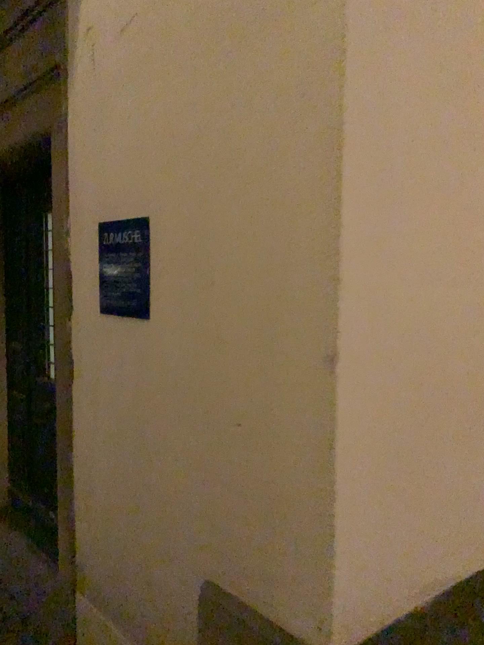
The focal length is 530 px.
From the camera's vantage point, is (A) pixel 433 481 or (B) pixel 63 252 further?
(B) pixel 63 252

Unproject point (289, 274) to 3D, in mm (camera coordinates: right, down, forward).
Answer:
(99, -83, 1080)

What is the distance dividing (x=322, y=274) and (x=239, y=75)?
0.49m

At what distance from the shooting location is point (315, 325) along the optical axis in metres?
1.03

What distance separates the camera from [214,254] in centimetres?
125

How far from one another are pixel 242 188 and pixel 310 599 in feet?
2.86

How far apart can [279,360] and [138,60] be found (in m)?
0.93

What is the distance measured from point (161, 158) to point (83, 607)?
158 cm

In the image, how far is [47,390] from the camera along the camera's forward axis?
117 inches

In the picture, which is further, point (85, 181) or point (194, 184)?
point (85, 181)

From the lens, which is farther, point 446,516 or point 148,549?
point 148,549

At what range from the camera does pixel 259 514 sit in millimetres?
1179

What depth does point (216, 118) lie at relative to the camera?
122 cm

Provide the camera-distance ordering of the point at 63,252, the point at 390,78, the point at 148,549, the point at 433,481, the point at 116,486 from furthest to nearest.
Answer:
the point at 63,252
the point at 116,486
the point at 148,549
the point at 433,481
the point at 390,78

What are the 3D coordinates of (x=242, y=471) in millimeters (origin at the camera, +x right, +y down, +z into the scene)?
(2, 356, 1215)

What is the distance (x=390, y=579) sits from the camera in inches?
45.9

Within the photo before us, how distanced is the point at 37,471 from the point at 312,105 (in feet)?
9.03

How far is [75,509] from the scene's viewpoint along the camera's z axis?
1889 millimetres

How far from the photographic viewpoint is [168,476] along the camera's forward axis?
143 cm

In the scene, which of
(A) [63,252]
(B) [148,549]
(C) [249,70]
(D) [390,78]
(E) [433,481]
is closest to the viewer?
(D) [390,78]

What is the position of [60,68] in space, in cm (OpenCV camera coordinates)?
(-63, -86, 186)

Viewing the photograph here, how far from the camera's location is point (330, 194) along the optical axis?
1.00m

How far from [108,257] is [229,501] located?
804mm
